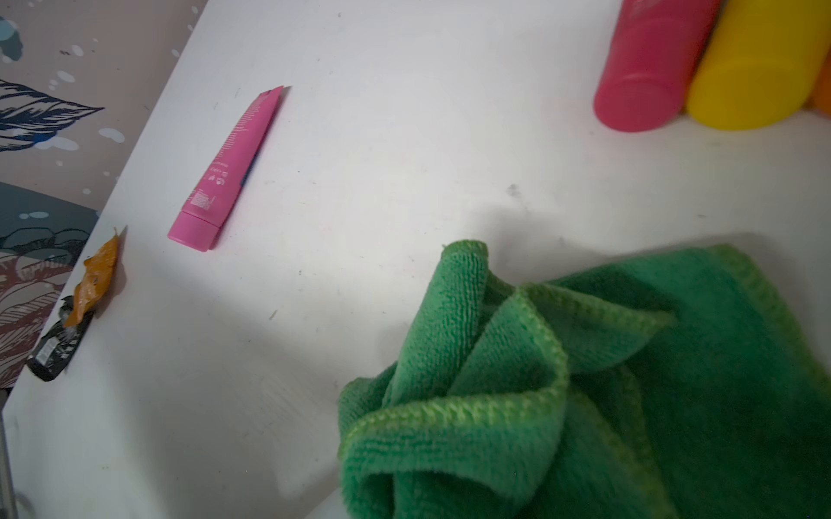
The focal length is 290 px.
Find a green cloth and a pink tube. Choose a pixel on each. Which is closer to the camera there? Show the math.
Green cloth: pixel (624, 390), depth ≈ 7.2 cm
Pink tube: pixel (209, 204), depth ≈ 22.0 cm
Compare the depths: 7.2 < 22.0
Closer: green cloth
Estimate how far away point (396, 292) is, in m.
0.130
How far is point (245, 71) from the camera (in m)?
0.287
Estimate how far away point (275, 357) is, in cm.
16.1
